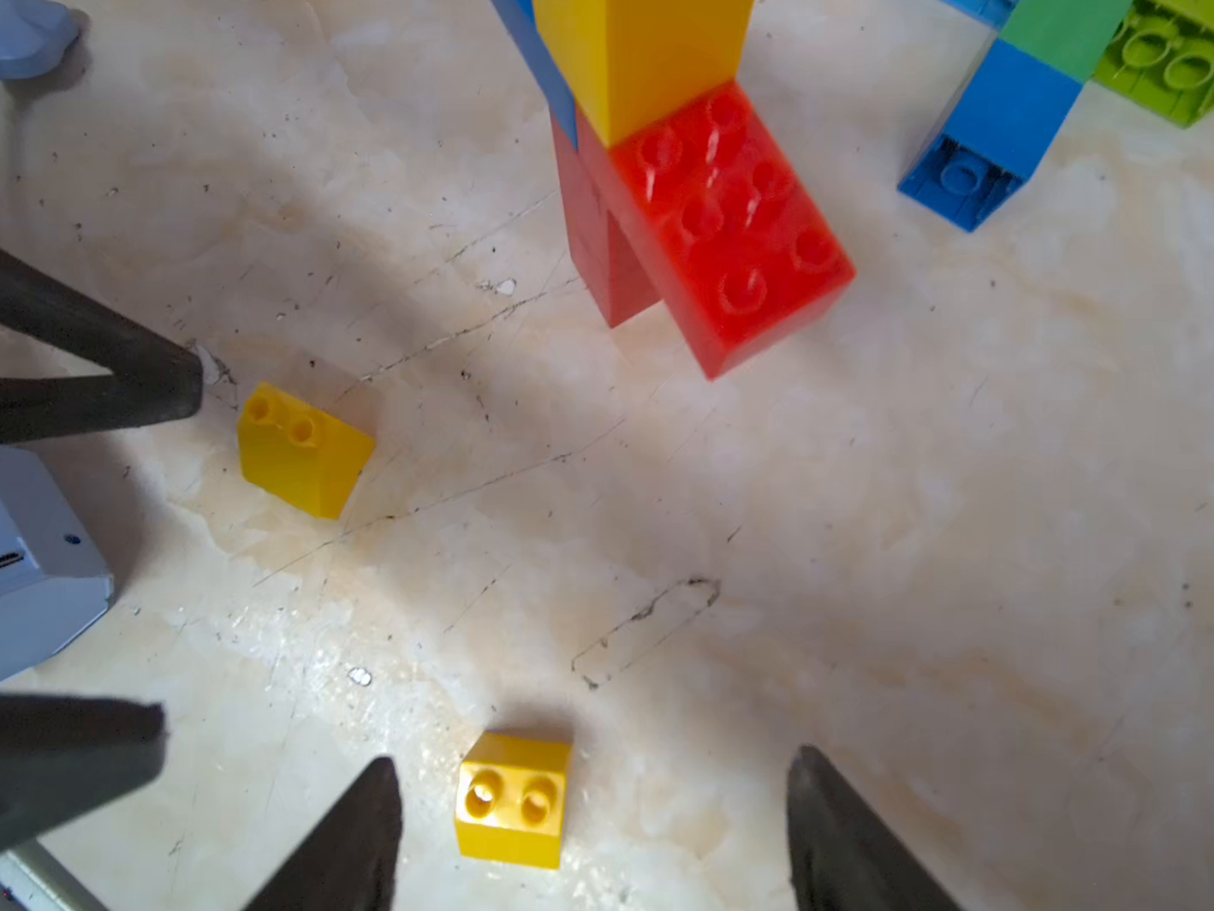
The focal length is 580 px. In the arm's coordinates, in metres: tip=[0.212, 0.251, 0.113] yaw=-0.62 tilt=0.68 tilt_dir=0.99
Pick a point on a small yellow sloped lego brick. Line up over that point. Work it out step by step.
Small yellow sloped lego brick: pixel (511, 780)
Going straight down, the gripper lands at: (595, 695)
Offset right in the image ≈ -0.024 m
Offset up in the image ≈ -0.018 m
Image right, in the arm's axes = (cos(yaw), sin(yaw)) = (cos(-0.62), sin(-0.62)) = (0.814, -0.581)
Image up, in the arm's axes = (-sin(yaw), cos(yaw)) = (0.581, 0.814)
Move = offset right * image right + offset up * image up = -0.024 * (0.814, -0.581) + (-0.018) * (0.581, 0.814) = (-0.030, -0.001) m
New position = tip + move = (0.212, 0.251) + (-0.030, -0.001) = (0.182, 0.250) m
Length of the move = sqrt((-0.030)^2 + (-0.001)^2) = 0.030 m
Lined up before the move (within 0.02 m)? 0.030 >= 0.02, so no
